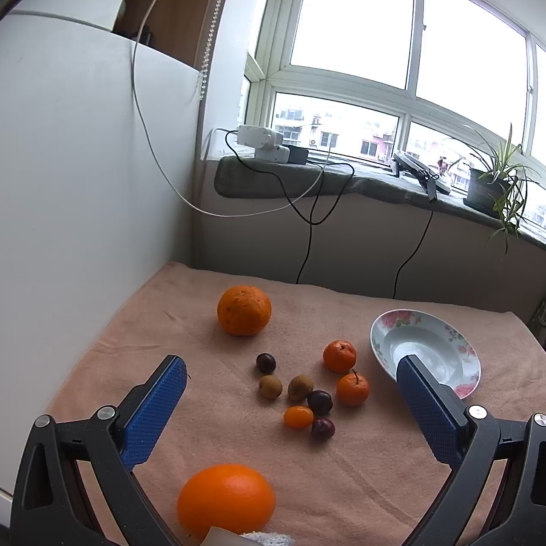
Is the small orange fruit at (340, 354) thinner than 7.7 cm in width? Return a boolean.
True
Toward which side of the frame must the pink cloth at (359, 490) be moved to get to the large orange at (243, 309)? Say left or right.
Left.
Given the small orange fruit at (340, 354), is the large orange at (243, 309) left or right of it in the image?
Left.
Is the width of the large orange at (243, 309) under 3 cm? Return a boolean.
False
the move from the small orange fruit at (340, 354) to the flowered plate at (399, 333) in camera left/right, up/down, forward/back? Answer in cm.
Right 10.6 cm; up 0.8 cm; forward 6.9 cm.
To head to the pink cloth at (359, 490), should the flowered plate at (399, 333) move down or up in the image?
Down.
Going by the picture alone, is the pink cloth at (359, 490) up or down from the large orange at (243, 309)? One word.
Down.
